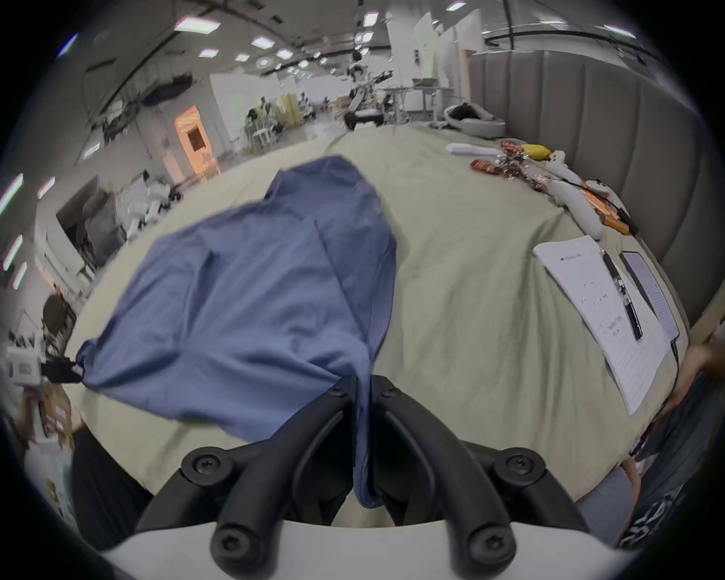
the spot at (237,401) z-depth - 13.4 centimeters
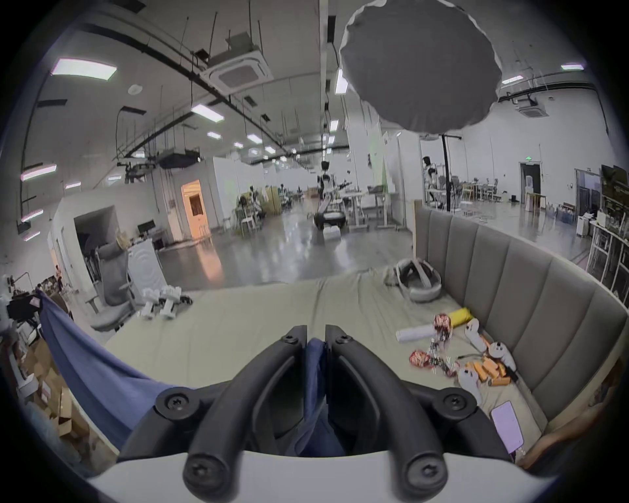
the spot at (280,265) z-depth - 277.9 centimeters
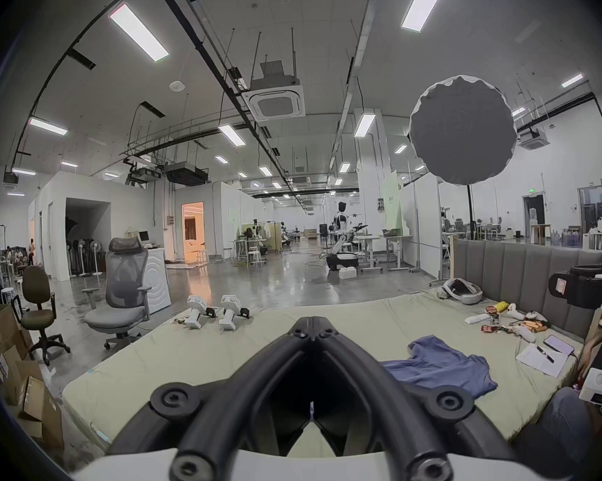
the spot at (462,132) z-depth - 91.5 centimeters
